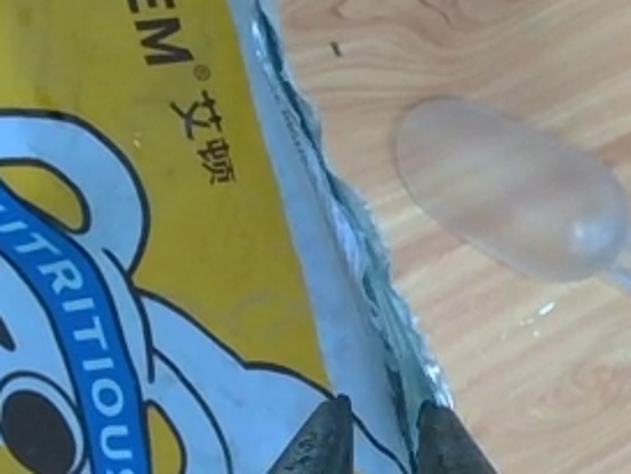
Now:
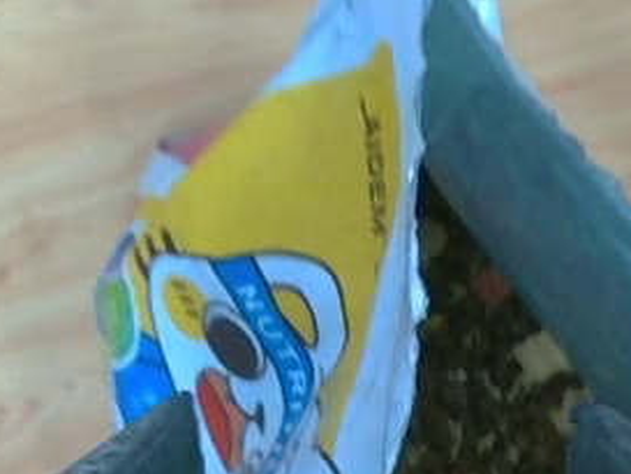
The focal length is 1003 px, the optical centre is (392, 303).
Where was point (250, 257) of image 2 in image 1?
out of view
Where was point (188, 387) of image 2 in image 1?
out of view
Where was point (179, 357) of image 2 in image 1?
out of view
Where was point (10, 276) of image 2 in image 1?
out of view
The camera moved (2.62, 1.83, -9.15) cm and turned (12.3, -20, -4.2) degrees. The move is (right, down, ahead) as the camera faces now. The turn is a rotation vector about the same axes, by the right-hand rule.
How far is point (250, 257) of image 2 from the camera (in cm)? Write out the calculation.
Same point in image 1: out of view, so can't triangulate
Depth by eye ≈ 28.1 cm
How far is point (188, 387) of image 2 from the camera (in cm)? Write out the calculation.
Same point in image 1: out of view, so can't triangulate
Depth by eye ≈ 32.5 cm
